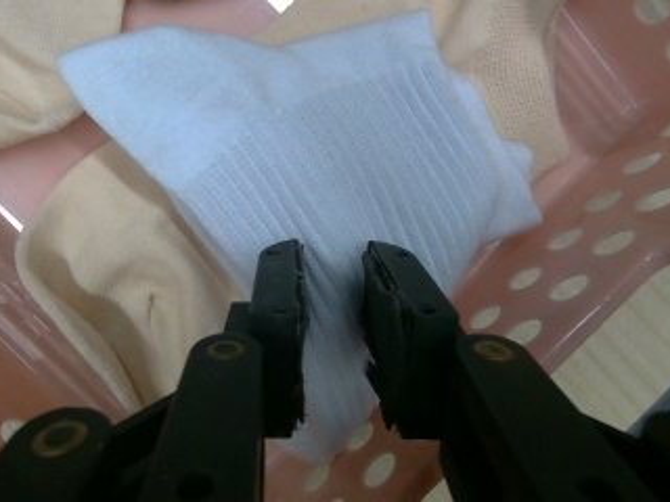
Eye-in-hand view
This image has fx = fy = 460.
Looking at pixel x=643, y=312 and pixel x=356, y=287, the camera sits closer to pixel x=356, y=287.
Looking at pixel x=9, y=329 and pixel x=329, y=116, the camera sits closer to pixel x=329, y=116.
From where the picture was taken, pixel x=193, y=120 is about ten centimetres away.
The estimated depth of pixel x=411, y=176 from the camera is ten centimetres.
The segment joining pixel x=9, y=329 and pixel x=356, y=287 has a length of ten centimetres.
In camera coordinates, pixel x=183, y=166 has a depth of nine centimetres.
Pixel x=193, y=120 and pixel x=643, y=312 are fifteen centimetres apart.
